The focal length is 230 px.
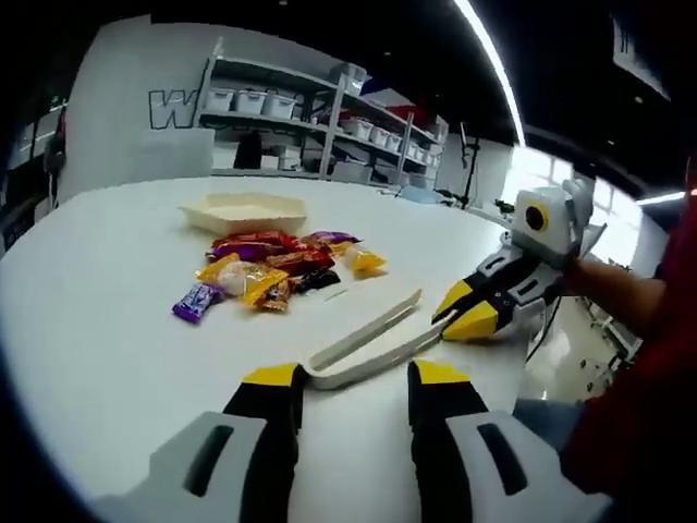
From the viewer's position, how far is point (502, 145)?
4033 millimetres

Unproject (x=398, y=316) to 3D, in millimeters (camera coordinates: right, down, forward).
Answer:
(39, 47, 197)

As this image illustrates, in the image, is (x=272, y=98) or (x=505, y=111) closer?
(x=272, y=98)

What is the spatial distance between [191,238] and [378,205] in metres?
0.63

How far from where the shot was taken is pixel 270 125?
2082 mm

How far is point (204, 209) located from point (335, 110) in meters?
2.43

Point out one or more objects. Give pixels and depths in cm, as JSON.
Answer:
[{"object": "shallow cream container", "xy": [245, 213], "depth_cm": 36.9}]

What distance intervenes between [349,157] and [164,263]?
354.1 centimetres

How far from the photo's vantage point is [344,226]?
0.43 meters

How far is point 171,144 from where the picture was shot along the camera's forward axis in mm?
719

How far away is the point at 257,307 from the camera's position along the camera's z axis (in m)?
0.17

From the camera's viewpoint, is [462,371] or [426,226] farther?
[426,226]

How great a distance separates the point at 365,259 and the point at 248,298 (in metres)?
0.14

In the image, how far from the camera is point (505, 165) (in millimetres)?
4098

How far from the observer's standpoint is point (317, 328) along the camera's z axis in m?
0.16

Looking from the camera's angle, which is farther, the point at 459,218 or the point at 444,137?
the point at 444,137

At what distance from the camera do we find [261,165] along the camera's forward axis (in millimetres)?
2232

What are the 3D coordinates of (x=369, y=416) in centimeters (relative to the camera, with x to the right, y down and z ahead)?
(0.9, 8.2, 10.3)
